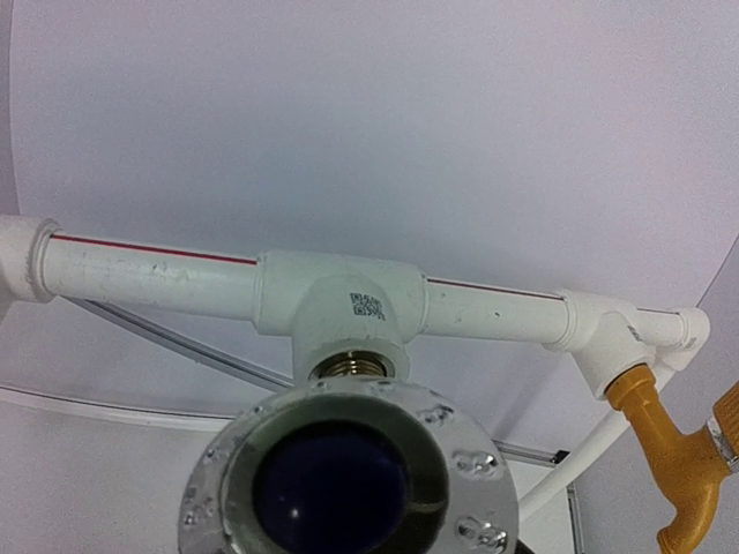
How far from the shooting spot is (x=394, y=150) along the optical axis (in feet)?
1.415

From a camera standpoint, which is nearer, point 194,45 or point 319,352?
point 319,352

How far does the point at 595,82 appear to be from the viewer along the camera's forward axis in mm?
343

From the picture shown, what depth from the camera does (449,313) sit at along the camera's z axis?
16.2 cm

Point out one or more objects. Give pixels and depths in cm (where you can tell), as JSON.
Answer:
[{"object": "round metallic flange", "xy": [358, 485]}, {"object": "elbow fitting", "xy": [692, 329], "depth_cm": 21.3}, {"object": "white tee fitting", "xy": [341, 306], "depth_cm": 13.6}, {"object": "yellow-orange faucet", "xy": [681, 462], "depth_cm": 12.5}]

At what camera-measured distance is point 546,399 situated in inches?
22.19

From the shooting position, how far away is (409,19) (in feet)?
1.167

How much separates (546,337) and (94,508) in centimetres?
50.3

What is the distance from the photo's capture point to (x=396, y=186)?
1.483 ft

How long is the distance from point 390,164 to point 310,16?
0.638 ft

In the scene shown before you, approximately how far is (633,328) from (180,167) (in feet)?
1.743

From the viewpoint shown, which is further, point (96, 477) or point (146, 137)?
point (146, 137)

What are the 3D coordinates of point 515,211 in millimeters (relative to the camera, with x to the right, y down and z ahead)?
(180, -77, 436)

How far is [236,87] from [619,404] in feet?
1.578

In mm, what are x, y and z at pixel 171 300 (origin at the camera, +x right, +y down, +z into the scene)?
(-69, 8, 134)

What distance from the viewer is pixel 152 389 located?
52.4cm

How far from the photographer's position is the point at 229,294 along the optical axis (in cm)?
13.9

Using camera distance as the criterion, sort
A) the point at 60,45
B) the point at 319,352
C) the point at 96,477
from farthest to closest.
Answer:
the point at 60,45 > the point at 96,477 > the point at 319,352
